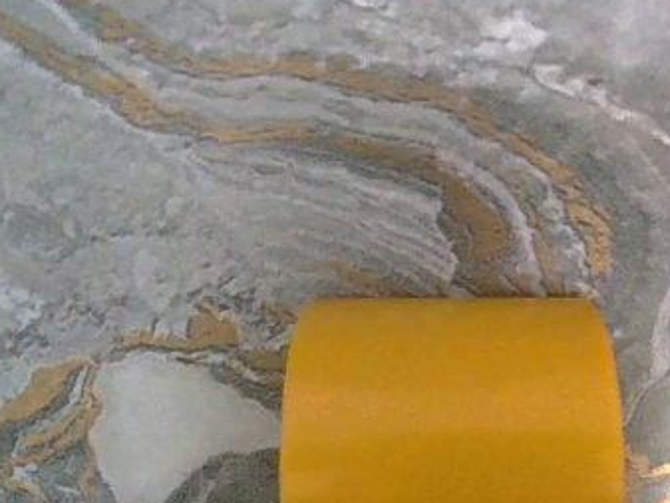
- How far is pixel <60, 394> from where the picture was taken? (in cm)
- That's 9.1 centimeters.
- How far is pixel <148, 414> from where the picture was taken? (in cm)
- That's 9.0 centimeters.
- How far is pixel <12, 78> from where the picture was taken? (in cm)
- That's 8.7 centimeters.
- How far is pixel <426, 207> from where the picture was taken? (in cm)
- That's 8.5 centimeters.
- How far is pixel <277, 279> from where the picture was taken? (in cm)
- That's 8.7 centimeters.
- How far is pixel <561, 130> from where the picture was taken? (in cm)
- That's 8.3 centimeters.
